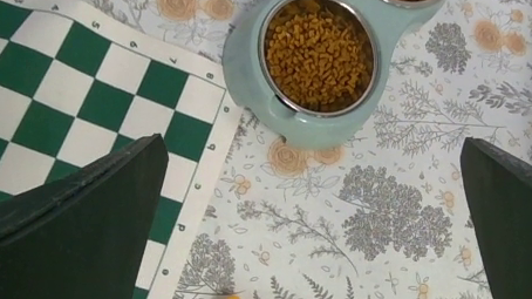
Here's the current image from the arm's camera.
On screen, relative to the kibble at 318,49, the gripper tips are lower.
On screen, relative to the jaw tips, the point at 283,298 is lower.
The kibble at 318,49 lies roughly 33.4 cm from the fingertips.
